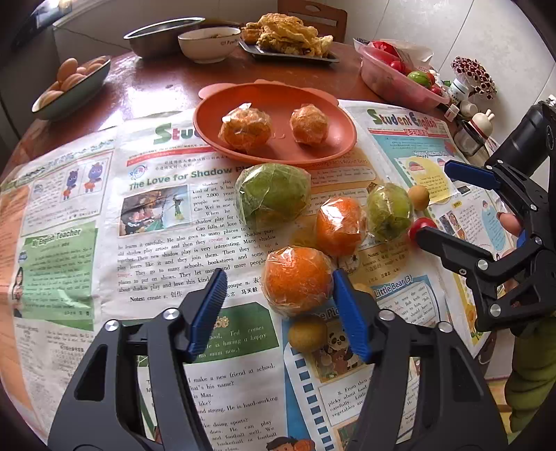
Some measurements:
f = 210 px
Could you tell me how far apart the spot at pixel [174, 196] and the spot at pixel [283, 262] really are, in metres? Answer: Around 0.103 metres, point to point.
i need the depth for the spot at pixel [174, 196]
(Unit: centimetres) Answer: Estimated at 15.3 centimetres.
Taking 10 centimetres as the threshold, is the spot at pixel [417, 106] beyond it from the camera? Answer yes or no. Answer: Yes
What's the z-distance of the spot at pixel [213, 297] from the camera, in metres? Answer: Maybe 0.091 metres.
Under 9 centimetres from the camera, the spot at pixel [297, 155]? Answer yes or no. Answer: No
